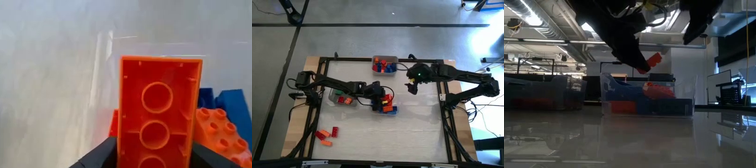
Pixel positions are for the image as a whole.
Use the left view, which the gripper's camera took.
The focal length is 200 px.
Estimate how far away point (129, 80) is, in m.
0.083
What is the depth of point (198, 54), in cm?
25.7
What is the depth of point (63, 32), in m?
0.308
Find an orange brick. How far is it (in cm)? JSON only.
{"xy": [157, 146], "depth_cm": 8.5}
